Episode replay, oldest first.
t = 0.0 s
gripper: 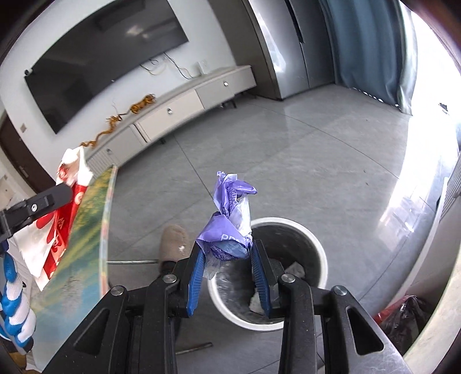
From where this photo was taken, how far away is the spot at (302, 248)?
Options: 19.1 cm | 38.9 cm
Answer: 38.9 cm
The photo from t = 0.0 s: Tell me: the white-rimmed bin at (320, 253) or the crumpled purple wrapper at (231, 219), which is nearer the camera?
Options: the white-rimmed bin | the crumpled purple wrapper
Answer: the crumpled purple wrapper
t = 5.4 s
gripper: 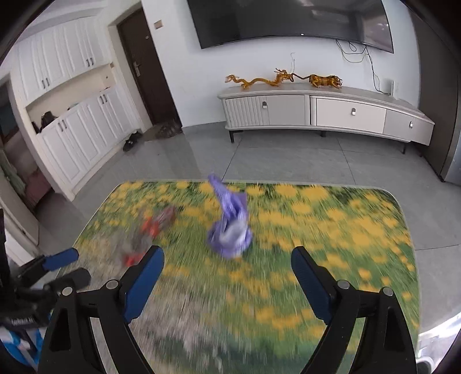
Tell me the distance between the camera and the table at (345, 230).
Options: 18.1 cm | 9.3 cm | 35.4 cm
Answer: 18.1 cm
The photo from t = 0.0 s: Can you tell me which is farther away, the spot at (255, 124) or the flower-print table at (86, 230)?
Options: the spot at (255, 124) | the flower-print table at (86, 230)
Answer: the spot at (255, 124)
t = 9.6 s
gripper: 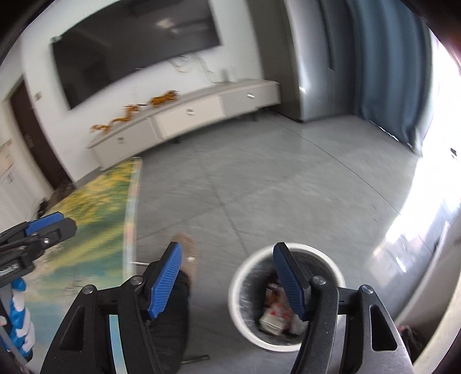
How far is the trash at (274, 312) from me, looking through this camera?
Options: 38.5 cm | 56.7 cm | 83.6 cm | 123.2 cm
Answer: 38.5 cm
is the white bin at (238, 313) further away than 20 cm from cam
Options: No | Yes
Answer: Yes
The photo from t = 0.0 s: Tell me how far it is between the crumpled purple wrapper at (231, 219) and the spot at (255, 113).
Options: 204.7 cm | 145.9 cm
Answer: 145.9 cm
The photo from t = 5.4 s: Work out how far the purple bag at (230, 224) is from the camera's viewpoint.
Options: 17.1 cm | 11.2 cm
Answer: 17.1 cm
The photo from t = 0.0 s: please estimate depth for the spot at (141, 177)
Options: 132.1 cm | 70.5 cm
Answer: 132.1 cm
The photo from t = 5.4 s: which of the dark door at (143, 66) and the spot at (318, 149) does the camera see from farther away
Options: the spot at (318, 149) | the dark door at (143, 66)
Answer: the dark door at (143, 66)
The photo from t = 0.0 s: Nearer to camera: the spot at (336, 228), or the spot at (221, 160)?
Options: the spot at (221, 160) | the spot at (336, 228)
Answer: the spot at (336, 228)
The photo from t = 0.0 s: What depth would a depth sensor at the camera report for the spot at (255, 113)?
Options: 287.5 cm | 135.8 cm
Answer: 135.8 cm
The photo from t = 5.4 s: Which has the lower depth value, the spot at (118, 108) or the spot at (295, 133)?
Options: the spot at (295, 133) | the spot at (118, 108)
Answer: the spot at (295, 133)
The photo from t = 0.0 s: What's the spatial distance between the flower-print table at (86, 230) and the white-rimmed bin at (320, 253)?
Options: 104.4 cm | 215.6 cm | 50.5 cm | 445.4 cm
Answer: 50.5 cm
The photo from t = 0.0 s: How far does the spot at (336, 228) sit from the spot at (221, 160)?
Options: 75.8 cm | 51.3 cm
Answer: 75.8 cm
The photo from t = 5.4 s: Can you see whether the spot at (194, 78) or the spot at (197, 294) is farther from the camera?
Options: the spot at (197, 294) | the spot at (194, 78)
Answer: the spot at (194, 78)
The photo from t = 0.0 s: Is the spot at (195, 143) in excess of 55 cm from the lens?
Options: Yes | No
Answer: Yes
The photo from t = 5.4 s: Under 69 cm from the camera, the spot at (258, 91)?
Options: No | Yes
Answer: No
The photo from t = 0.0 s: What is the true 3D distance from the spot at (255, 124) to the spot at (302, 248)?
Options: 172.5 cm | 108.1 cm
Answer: 108.1 cm
